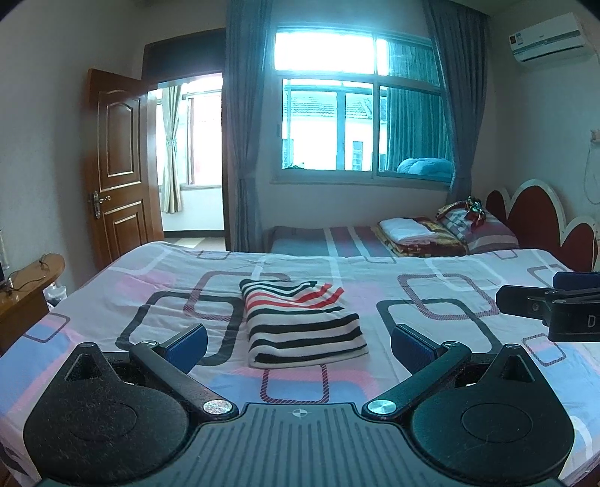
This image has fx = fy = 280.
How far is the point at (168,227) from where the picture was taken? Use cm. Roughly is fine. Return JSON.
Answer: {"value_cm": 368}
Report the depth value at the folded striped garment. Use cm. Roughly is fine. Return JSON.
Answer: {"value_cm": 52}
